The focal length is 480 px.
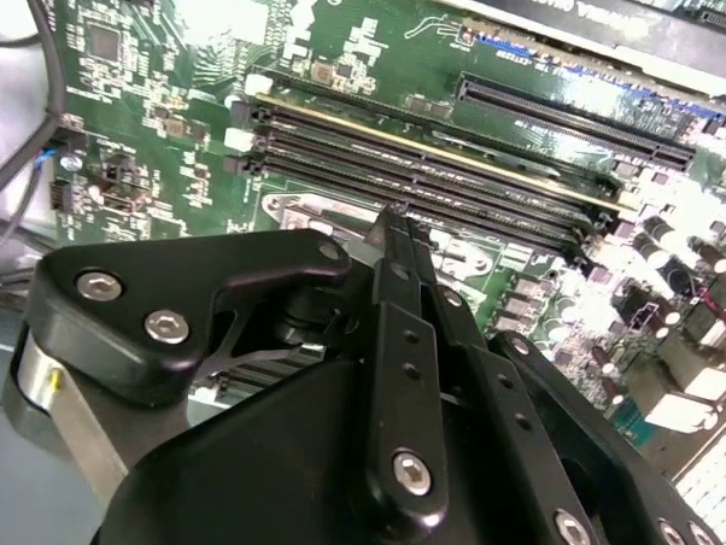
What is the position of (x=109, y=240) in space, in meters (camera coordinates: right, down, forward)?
(-0.118, -0.015, 0.221)

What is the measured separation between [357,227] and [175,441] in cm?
15.0

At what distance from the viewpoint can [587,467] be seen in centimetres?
9.4

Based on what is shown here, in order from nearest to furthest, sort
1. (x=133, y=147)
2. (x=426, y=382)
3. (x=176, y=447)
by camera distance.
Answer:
1. (x=176, y=447)
2. (x=426, y=382)
3. (x=133, y=147)

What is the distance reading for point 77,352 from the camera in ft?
0.223

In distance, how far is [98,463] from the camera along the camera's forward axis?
66 millimetres

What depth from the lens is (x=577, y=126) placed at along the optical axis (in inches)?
6.73

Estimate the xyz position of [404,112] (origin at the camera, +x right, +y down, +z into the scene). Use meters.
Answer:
(0.016, -0.061, 0.181)

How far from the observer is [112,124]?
0.632ft

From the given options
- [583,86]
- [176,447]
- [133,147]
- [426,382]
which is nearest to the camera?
[176,447]

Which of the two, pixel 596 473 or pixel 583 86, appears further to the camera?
pixel 583 86

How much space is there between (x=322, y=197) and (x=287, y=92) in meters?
0.047

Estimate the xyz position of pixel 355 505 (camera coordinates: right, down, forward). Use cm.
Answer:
(-0.1, 3.0, 6.2)

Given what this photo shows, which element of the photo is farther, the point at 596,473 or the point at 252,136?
the point at 252,136

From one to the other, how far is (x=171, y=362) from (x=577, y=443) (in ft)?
0.260

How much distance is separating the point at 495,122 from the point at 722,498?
17.9 cm

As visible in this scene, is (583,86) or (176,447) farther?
(583,86)

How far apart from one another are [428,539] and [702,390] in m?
0.194

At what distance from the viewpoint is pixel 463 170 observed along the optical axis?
0.613 ft

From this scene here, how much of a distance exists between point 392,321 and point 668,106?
0.489 ft

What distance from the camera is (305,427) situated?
7.1 cm

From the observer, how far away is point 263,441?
0.216 feet

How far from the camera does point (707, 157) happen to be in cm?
18.1
